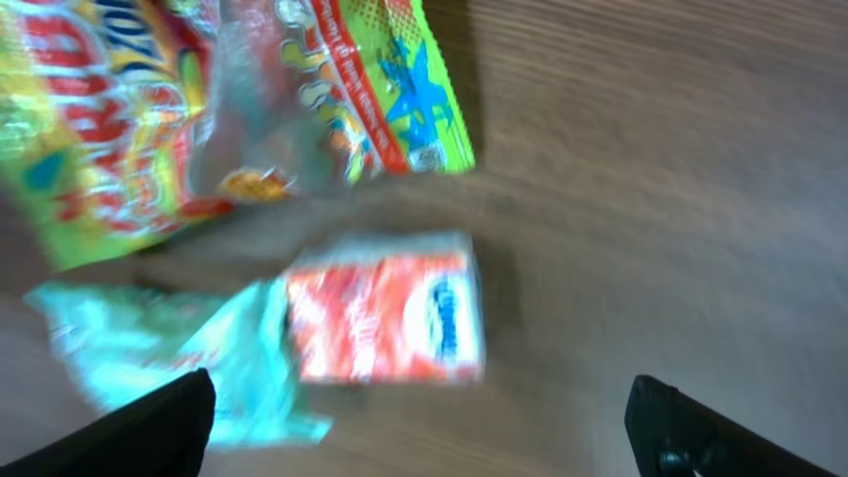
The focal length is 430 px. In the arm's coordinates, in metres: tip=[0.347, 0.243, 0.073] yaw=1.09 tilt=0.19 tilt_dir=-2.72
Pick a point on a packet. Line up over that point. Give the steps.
Packet: at (384, 292)
Spot straight below the gripper: (445, 288)
Gap right in the image ≈ -0.021 m
Gap up in the image ≈ -0.003 m
Image right, in the arm's axes = (cos(yaw), sin(yaw)) = (cos(1.09), sin(1.09)) = (0.462, 0.887)
Image up, in the arm's axes = (-sin(yaw), cos(yaw)) = (-0.887, 0.462)
Move = gap right × image right + gap up × image up = -0.021 × (0.462, 0.887) + (-0.003) × (-0.887, 0.462) = (-0.007, -0.020) m
Goal = tip + move = (0.347, 0.243) + (-0.007, -0.020) = (0.340, 0.223) m
Length of the move = √((-0.007)² + (-0.020)²) = 0.021 m
Lined up before the move (within 0.02 m)? 0.021 ≥ 0.02, so no
